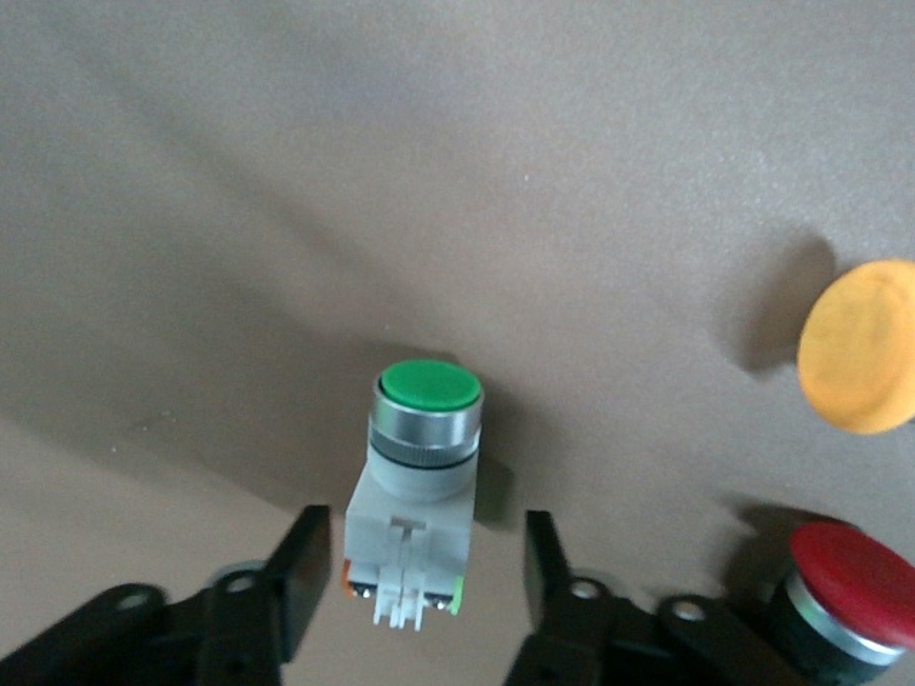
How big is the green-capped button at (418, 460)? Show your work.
Actual span ≈ 6.7 cm
Edges: (393, 628), (433, 360)
Span in the image = √((433 − 393)² + (628 − 360)²) = 271 px
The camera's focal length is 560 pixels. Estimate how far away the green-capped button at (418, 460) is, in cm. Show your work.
Distance = focal length × actual span ÷ span in the image = 560 × 6.7 ÷ 271 = 13.8 cm
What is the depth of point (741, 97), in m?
0.121
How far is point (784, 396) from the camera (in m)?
0.147
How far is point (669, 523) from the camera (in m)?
0.165
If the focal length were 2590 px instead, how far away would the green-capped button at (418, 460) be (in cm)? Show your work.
Distance = focal length × actual span ÷ span in the image = 2590 × 6.7 ÷ 271 = 64.0 cm
